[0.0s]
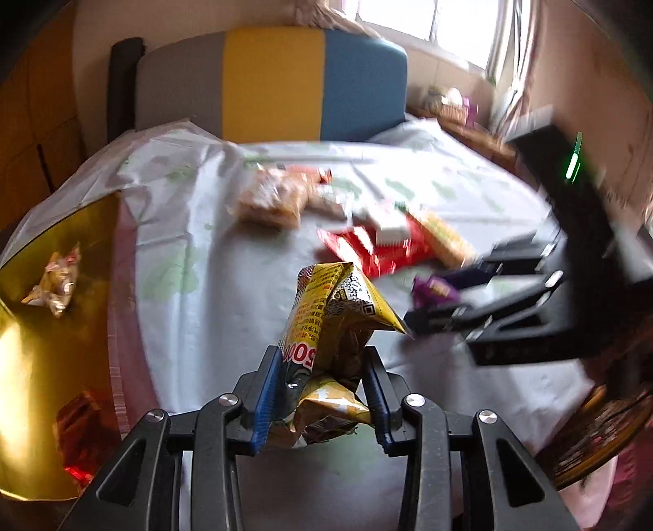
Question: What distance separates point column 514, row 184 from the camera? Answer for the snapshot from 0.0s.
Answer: 0.521 m

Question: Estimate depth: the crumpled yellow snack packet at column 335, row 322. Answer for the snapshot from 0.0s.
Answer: 0.109 m

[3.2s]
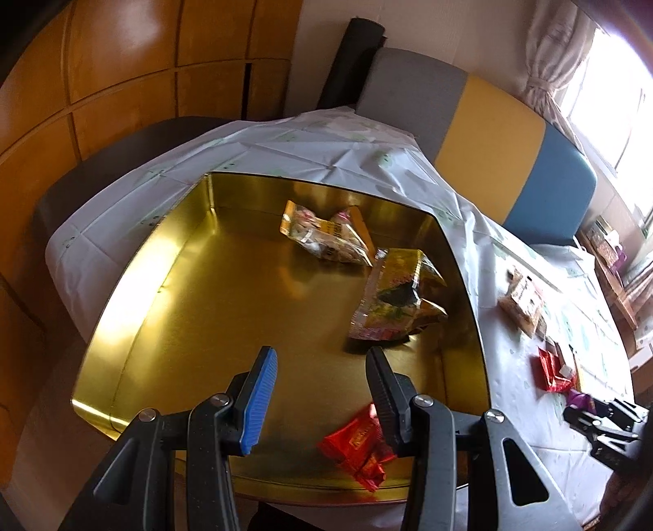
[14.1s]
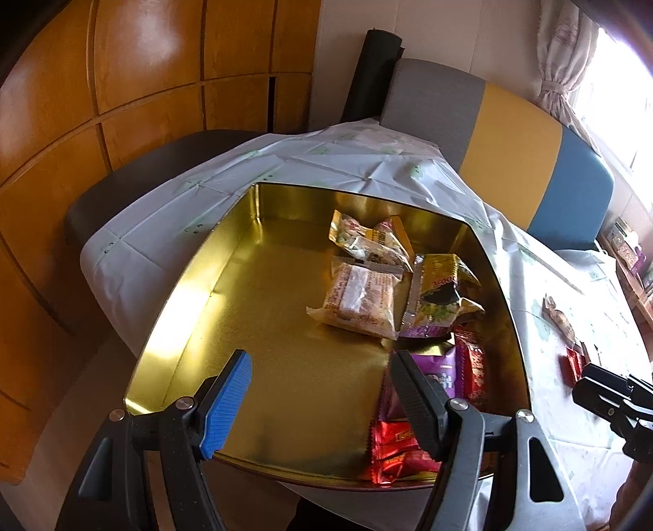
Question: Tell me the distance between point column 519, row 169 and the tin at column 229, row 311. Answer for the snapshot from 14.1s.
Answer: 1.077 m

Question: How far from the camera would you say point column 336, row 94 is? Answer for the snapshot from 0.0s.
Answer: 0.755 m

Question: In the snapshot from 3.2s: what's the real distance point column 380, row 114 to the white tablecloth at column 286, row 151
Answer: 0.652 m

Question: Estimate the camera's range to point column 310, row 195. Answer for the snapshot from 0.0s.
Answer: 0.257 m

